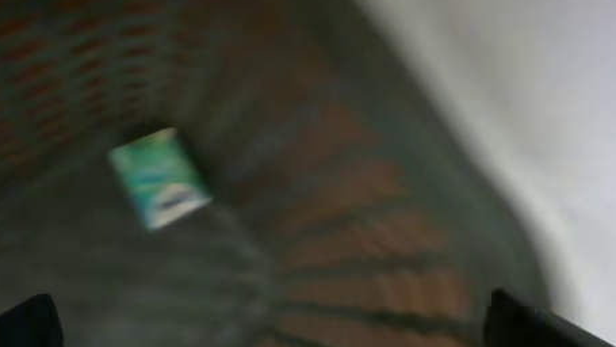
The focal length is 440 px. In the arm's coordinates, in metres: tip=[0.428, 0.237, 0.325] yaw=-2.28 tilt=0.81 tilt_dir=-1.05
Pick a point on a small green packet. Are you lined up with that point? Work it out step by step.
Small green packet: pixel (160, 178)
Spot straight below the gripper: (154, 299)
Offset right in the image ≈ -0.004 m
Offset up in the image ≈ 0.103 m
Image right, in the arm's axes = (cos(yaw), sin(yaw)) = (cos(-2.28), sin(-2.28)) = (-0.651, -0.759)
Image up, in the arm's axes = (-sin(yaw), cos(yaw)) = (0.759, -0.651)
Move = offset right × image right + offset up × image up = -0.004 × (-0.651, -0.759) + 0.103 × (0.759, -0.651) = (0.081, -0.064) m
New position = tip + move = (0.428, 0.237) + (0.081, -0.064) = (0.509, 0.173) m
Distance to move = √(0.081² + (-0.064)²) = 0.103 m
Lined up (within 0.02 m)? 0.103 ≥ 0.02, so no
